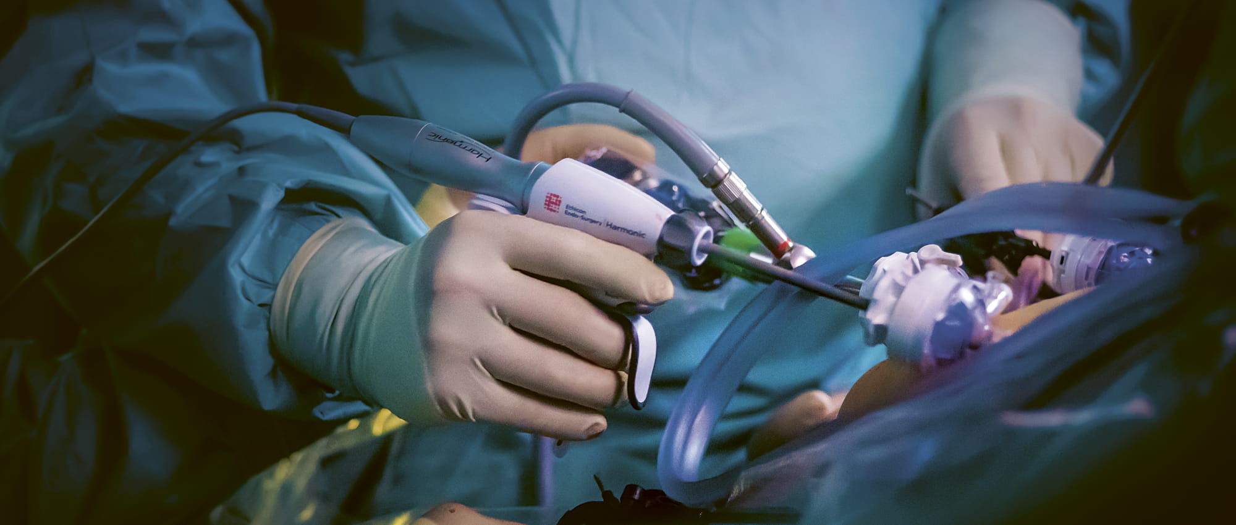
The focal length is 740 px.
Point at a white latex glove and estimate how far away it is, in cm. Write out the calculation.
Pixel: (463, 319)
Opposite edges: (274, 304), (667, 296)
Span in pixels = √((667 - 274)² + (304 - 296)²) = 393 px
Real span ≈ 18.4 cm
Depth = focal length × real span / span in pixels = 740 × 18.4 / 393 = 34.6 cm
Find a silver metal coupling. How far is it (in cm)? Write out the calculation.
Pixel: (753, 214)
Opposite edges: (709, 169), (801, 263)
Span in pixels = √((801 - 709)² + (263 - 169)²) = 132 px
Real span ≈ 5.9 cm
Depth = focal length × real span / span in pixels = 740 × 5.9 / 132 = 33.1 cm
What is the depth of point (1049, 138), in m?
0.49
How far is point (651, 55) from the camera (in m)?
0.48
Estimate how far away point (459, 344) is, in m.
0.34
